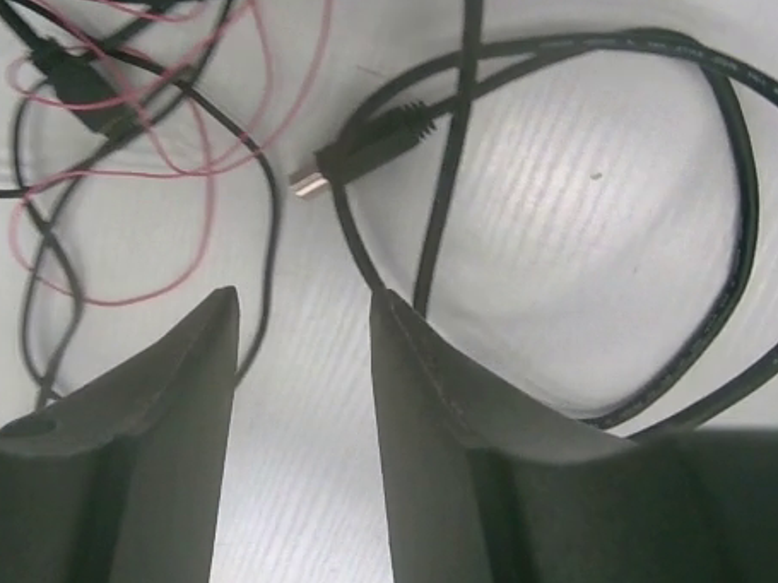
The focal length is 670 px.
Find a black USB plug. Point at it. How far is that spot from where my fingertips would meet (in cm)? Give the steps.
Where the fingertips would meet: pixel (298, 315), depth ≈ 14.9 cm
Black USB plug: pixel (395, 132), depth ≈ 22.3 cm
Ahead = object depth - fingertip depth = 22.3 - 14.9 = 7.4 cm
Right of the fingertips ≈ 3.2 cm
Down from the fingertips ≈ -5.2 cm
Straight-line distance = √(ahead² + right² + down²) = √(7.4² + 3.2² + (-5.2)²) = 9.6 cm
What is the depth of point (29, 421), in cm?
7.7
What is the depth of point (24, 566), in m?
0.05
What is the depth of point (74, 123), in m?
0.25
